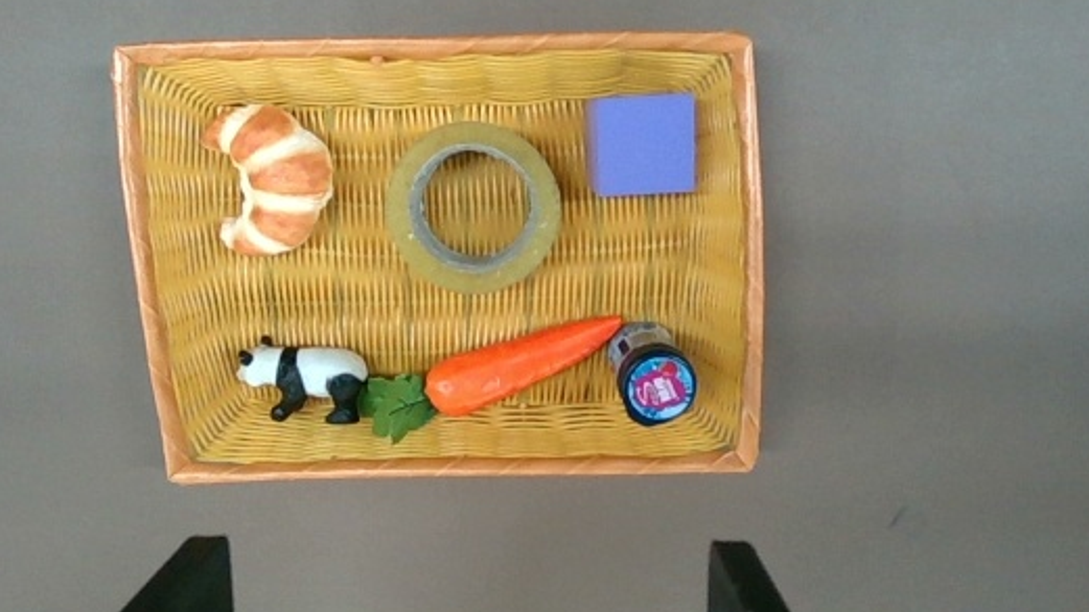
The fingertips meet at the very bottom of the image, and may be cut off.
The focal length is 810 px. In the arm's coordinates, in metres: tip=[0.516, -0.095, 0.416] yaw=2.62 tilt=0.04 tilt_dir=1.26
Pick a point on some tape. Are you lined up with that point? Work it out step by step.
Tape: at (475, 274)
Spot straight below the gripper: (501, 293)
Gap right in the picture ≈ -0.016 m
Gap up in the picture ≈ 0.020 m
Picture right, in the arm's axes = (cos(yaw), sin(yaw)) = (cos(2.62), sin(2.62)) = (-0.867, 0.498)
Picture up, in the arm's axes = (-sin(yaw), cos(yaw)) = (-0.498, -0.867)
Move = gap right × picture right + gap up × picture up = -0.016 × (-0.867, 0.498) + 0.020 × (-0.498, -0.867) = (0.004, -0.025) m
Target = tip + move = (0.516, -0.095) + (0.004, -0.025) = (0.520, -0.120) m
Distance to move = √(0.004² + (-0.025)²) = 0.025 m
Lined up (within 0.02 m)? 0.025 ≥ 0.02, so no
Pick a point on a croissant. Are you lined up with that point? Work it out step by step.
Croissant: at (285, 163)
Spot straight below the gripper: (501, 293)
Gap right in the picture ≈ -0.134 m
Gap up in the picture ≈ 0.093 m
Picture right, in the arm's axes = (cos(yaw), sin(yaw)) = (cos(2.62), sin(2.62)) = (-0.867, 0.498)
Picture up, in the arm's axes = (-sin(yaw), cos(yaw)) = (-0.498, -0.867)
Move = gap right × picture right + gap up × picture up = -0.134 × (-0.867, 0.498) + 0.093 × (-0.498, -0.867) = (0.070, -0.147) m
Target = tip + move = (0.516, -0.095) + (0.070, -0.147) = (0.586, -0.242) m
Distance to move = √(0.070² + (-0.147)²) = 0.163 m
Lined up (within 0.02 m)? 0.163 ≥ 0.02, so no
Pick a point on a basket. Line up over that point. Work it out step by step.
Basket: at (674, 262)
Spot straight below the gripper: (501, 293)
Gap right in the picture ≈ 0.122 m
Gap up in the picture ≈ 0.020 m
Picture right, in the arm's axes = (cos(yaw), sin(yaw)) = (cos(2.62), sin(2.62)) = (-0.867, 0.498)
Picture up, in the arm's axes = (-sin(yaw), cos(yaw)) = (-0.498, -0.867)
Move = gap right × picture right + gap up × picture up = 0.122 × (-0.867, 0.498) + 0.020 × (-0.498, -0.867) = (-0.116, 0.043) m
Target = tip + move = (0.516, -0.095) + (-0.116, 0.043) = (0.400, -0.052) m
Distance to move = √((-0.116)² + 0.043²) = 0.124 m
Lined up before the move (within 0.02 m)? 0.124 ≥ 0.02, so no
